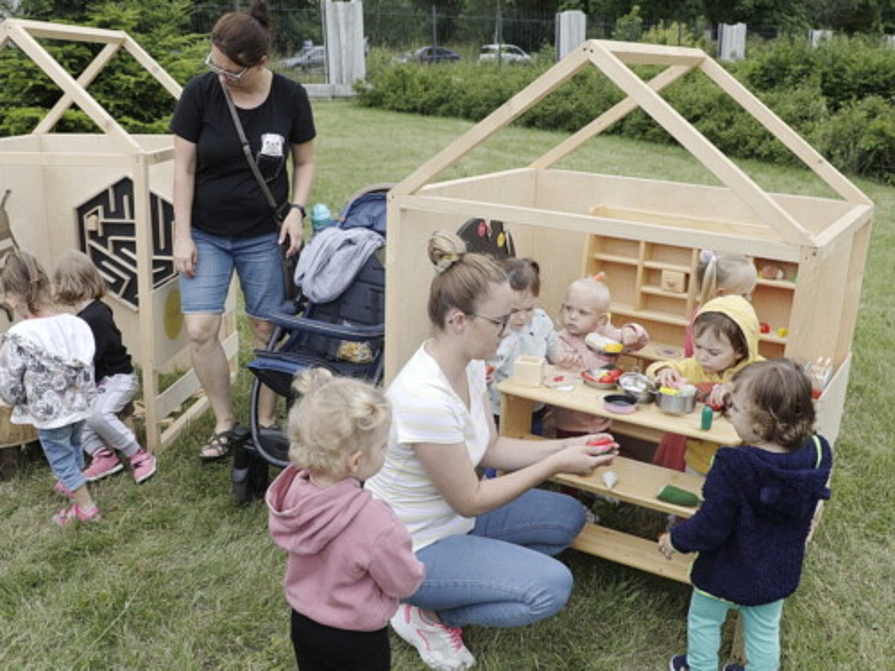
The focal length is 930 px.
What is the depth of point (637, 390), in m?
3.500
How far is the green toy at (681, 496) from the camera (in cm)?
335.5
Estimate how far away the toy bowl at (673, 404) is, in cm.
334.6
